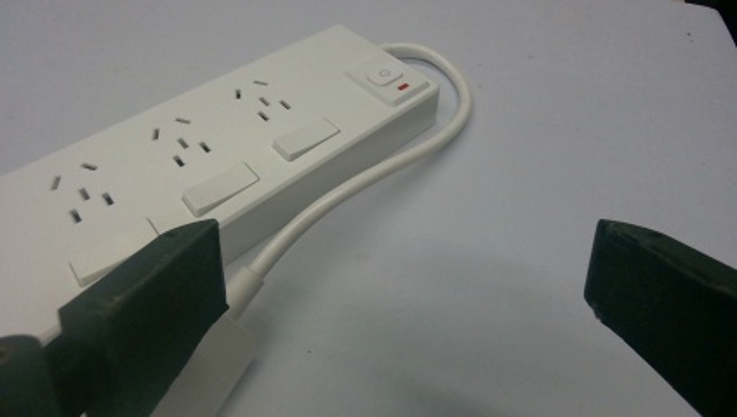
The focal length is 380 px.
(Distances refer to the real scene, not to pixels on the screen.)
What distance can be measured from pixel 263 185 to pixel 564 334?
13.6 cm

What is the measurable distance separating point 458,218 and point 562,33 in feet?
0.626

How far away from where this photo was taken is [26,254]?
140 millimetres

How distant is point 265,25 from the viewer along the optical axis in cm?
28.0

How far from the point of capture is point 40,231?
14.6 centimetres

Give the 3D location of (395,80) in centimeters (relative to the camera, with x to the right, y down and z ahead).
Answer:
(1.5, -6.7, 20.0)

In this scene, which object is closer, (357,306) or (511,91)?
(357,306)

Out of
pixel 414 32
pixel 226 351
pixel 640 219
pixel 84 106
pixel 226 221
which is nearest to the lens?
pixel 226 351

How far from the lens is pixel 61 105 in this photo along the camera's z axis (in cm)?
22.7

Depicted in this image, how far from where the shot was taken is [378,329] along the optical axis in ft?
0.491

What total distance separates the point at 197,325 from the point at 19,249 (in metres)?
0.114

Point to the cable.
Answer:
[365, 174]

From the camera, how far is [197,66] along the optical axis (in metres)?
0.250

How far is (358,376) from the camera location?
13.9 centimetres

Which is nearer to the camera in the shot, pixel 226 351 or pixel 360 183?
pixel 226 351

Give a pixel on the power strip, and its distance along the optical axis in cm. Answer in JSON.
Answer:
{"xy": [216, 157], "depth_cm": 16.9}

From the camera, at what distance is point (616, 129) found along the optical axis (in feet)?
0.715

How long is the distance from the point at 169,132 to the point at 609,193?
0.717ft

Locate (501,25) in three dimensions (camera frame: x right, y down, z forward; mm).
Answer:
(100, -137, 282)
